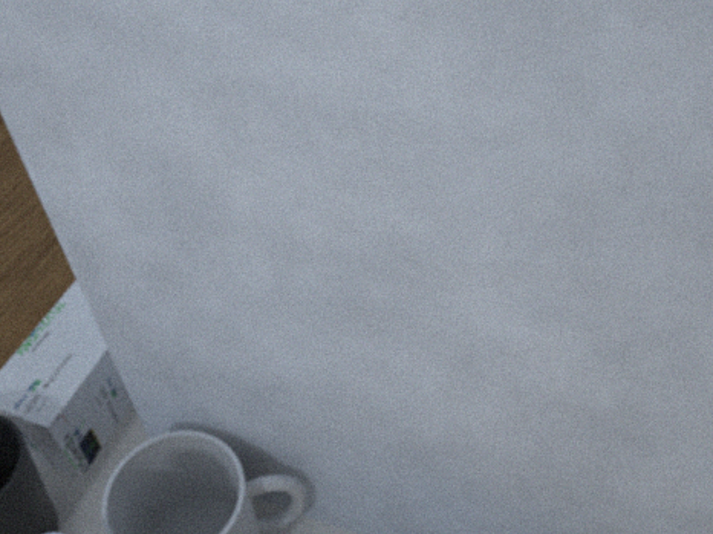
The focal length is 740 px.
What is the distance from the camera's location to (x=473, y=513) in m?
0.453

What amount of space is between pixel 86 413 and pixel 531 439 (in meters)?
0.342

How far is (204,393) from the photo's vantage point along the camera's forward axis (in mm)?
463

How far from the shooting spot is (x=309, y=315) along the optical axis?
35.9cm

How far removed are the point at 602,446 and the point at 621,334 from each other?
3.38 inches

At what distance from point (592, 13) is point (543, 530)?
32.9 cm

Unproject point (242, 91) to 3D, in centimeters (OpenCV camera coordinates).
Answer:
(-4.1, -6.4, 26.9)

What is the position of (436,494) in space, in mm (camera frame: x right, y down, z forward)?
(49, 138, 452)

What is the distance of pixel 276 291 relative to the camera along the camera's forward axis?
0.354 metres

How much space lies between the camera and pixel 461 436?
0.392 metres

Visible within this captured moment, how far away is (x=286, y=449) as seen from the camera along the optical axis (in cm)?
47.9

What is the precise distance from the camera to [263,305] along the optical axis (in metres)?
0.367

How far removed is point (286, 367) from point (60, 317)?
0.848 ft

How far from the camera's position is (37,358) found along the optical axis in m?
0.554
